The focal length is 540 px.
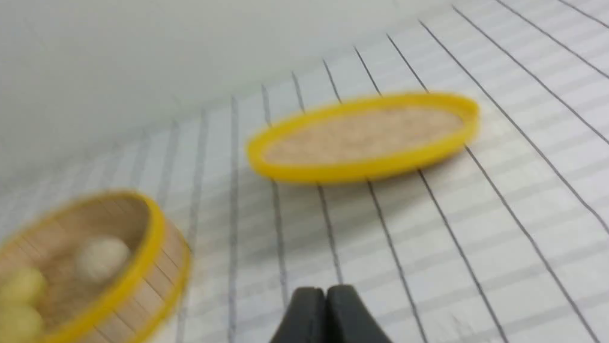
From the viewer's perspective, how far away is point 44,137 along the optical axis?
817 mm

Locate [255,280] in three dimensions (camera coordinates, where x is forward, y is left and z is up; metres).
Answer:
(0.476, 0.043, -0.096)

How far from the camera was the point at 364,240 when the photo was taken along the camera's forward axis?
463 mm

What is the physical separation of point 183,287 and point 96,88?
0.404 metres

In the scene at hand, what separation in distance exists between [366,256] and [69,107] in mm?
547

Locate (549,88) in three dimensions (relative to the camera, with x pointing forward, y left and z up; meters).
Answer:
(0.524, -0.233, 0.079)

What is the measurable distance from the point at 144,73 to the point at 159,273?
1.291 ft

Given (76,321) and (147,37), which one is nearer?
(76,321)

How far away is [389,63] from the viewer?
0.685 meters

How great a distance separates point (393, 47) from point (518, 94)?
0.716 feet

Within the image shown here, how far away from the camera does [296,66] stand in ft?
2.605

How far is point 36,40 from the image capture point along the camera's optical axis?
0.727 meters

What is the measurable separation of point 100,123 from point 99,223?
0.289 metres

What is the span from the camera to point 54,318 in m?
0.491

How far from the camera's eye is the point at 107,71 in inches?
30.24

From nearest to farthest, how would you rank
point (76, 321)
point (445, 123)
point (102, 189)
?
1. point (76, 321)
2. point (445, 123)
3. point (102, 189)

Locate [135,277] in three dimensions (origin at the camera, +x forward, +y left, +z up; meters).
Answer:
(0.449, 0.140, -0.088)

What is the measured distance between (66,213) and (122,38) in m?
0.282

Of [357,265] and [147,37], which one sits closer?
[357,265]

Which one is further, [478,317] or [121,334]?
[121,334]

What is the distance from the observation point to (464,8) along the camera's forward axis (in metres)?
0.716

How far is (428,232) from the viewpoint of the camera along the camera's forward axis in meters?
0.441

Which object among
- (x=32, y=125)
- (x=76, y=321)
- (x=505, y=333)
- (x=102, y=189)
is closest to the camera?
(x=505, y=333)
